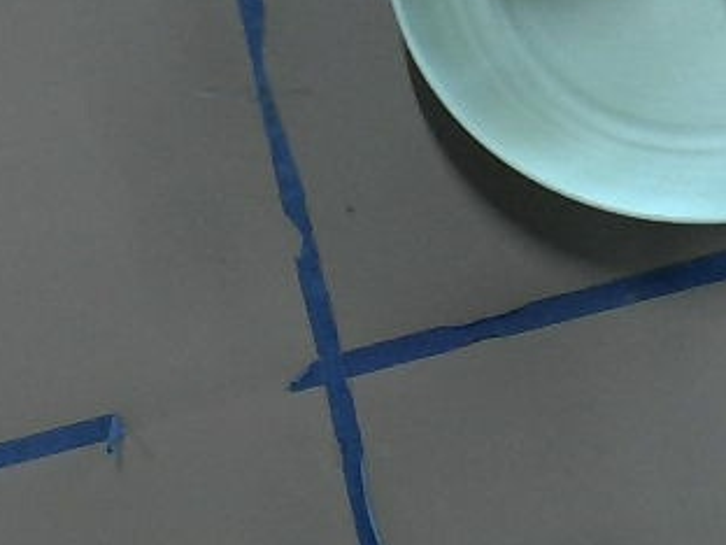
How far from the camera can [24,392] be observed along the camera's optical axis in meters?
0.441

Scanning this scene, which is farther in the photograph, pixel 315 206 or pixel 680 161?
pixel 315 206

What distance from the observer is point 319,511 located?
0.406m

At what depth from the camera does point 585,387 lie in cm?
38.7

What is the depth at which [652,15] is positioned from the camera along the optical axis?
0.387 meters

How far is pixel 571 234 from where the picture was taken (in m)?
0.394

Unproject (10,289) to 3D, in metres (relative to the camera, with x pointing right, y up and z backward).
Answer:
(-0.145, -0.008, -0.447)

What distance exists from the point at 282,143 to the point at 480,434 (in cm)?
13.6

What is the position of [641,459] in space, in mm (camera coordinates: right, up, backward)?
(100, -67, -380)

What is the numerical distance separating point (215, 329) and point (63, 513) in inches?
3.85

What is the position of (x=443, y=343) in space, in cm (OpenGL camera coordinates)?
(3.0, -2.7, -40.1)

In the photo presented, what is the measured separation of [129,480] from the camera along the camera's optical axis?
16.77 inches

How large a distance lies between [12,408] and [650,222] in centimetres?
26.3

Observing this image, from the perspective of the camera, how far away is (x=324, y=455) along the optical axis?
1.337 ft

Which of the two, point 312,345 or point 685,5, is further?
point 312,345

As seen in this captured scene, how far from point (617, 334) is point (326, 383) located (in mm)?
110

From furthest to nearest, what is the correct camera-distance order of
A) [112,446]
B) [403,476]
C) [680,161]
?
[112,446] → [403,476] → [680,161]

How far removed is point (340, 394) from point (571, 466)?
0.297 ft

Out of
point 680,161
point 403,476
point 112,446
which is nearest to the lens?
point 680,161

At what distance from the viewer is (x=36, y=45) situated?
1.495 ft

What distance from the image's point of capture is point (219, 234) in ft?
1.402

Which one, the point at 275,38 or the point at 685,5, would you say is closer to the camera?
the point at 685,5

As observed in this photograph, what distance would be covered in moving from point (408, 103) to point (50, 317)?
0.169 m
